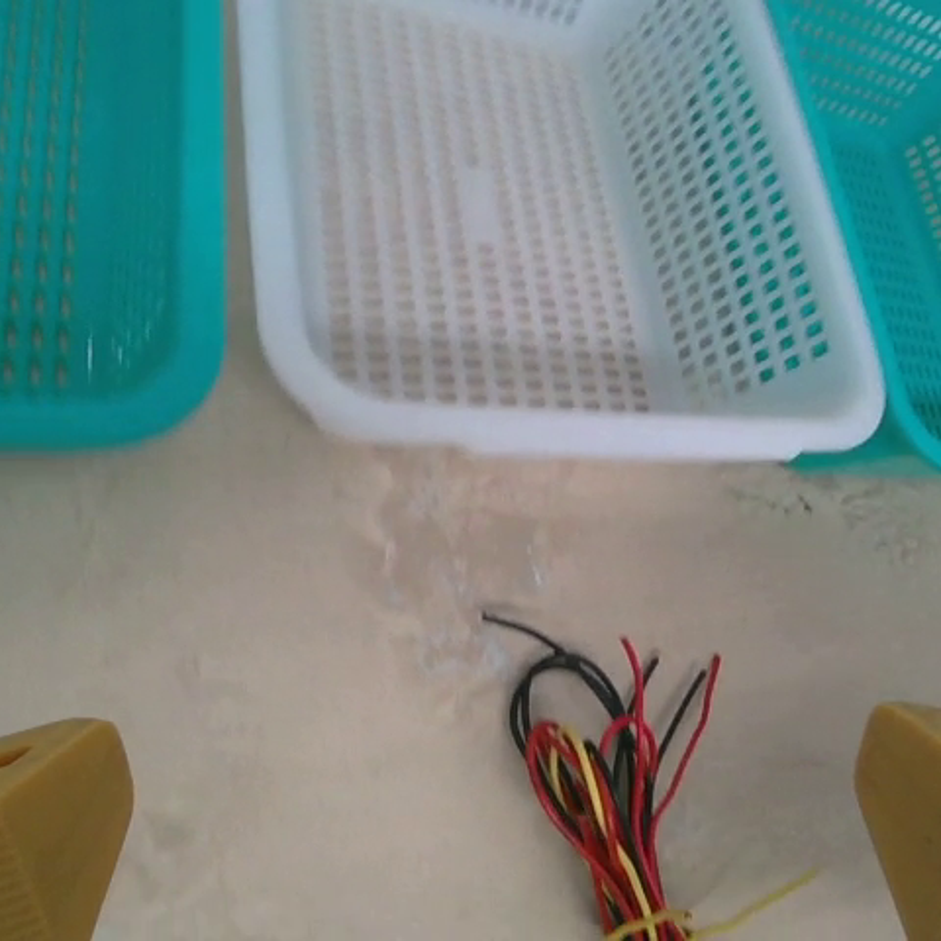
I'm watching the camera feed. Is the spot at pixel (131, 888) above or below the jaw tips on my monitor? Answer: Below.
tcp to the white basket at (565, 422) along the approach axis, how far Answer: 16 centimeters.
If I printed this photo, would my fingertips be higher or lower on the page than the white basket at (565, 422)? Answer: Lower.
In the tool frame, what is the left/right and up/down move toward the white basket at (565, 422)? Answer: 3 centimeters to the right, 3 centimeters down.
